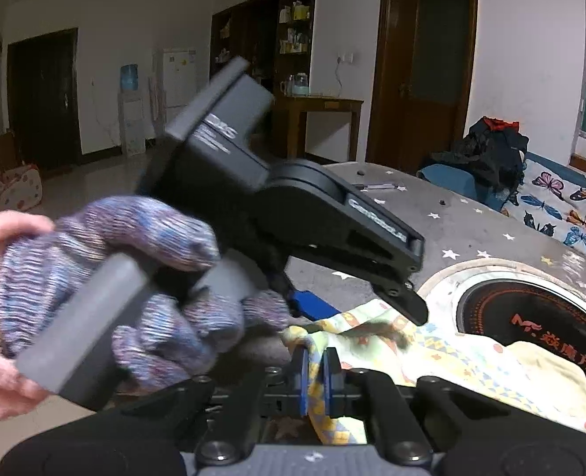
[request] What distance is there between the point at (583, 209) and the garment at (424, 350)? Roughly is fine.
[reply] About 1.8 m
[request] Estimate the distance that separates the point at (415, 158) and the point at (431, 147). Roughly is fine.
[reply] About 0.2 m
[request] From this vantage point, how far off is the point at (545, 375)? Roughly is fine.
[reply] About 0.2 m
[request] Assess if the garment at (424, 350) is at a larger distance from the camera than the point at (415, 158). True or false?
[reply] False
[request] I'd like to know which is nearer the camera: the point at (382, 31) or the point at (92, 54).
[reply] The point at (382, 31)
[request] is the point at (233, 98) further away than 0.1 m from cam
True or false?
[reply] True
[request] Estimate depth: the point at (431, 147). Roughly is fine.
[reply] About 2.3 m
